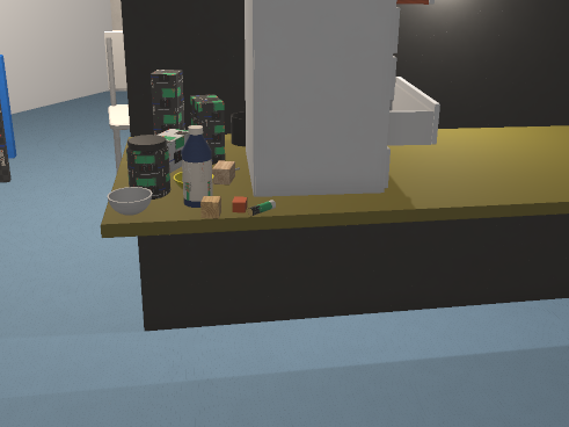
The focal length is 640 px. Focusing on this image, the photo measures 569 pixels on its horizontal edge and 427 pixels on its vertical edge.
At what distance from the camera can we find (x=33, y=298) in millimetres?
2498

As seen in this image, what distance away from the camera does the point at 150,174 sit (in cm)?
138.7

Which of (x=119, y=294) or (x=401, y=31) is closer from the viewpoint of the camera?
(x=401, y=31)

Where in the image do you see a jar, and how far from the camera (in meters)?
(148, 164), 1.377 meters

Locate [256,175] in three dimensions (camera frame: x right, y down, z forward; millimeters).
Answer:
(-61, -84, 1417)

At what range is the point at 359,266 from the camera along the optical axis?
2.319 meters

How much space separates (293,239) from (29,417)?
962 millimetres

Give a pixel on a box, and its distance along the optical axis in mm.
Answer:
(167,100), 1663 mm

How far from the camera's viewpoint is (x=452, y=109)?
83.92 inches

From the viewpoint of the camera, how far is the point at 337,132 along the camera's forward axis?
1398 millimetres

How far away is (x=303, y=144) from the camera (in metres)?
1.400

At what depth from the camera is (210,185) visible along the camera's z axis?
4.509ft

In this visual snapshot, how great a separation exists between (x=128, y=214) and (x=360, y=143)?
0.522m

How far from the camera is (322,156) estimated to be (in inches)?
55.73

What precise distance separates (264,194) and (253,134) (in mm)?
141

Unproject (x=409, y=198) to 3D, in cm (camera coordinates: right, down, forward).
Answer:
(28.3, -3.3, 143.3)

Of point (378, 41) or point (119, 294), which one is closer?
point (378, 41)

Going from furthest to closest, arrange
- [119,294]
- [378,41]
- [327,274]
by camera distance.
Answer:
[119,294] → [327,274] → [378,41]

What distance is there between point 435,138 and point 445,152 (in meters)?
0.336
